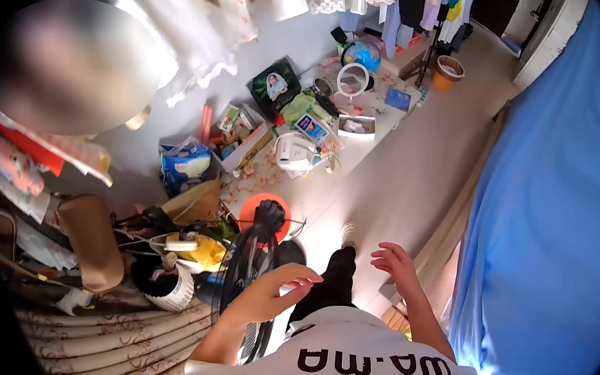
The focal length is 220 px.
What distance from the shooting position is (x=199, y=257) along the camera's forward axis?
65.9 cm

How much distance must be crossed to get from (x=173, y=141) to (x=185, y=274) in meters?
0.501

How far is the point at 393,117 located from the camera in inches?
39.75

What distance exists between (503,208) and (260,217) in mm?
948

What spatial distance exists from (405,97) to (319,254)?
0.994 meters

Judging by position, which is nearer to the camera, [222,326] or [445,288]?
[222,326]

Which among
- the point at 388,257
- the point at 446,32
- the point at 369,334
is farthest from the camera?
the point at 446,32

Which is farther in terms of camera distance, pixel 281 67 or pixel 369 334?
pixel 281 67

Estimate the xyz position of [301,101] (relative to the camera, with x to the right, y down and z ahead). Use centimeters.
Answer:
(0.1, -42.7, 102.1)

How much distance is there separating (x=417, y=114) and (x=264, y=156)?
3.970ft

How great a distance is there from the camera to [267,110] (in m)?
1.027

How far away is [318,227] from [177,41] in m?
1.108

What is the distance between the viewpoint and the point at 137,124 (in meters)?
0.302

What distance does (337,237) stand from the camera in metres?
1.162

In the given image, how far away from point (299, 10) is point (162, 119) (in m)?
0.694

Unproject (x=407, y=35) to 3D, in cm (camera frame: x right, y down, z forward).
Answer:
(41.5, -61.4, 63.0)

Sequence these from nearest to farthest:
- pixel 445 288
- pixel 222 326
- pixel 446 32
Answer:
pixel 222 326, pixel 445 288, pixel 446 32

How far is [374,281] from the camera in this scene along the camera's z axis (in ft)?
3.690

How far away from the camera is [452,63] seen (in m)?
1.198

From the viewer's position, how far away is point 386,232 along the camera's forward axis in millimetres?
1223

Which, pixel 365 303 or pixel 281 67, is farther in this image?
pixel 365 303

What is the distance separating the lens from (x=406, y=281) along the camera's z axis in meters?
0.363

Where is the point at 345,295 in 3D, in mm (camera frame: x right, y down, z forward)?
(153, 380, 678)
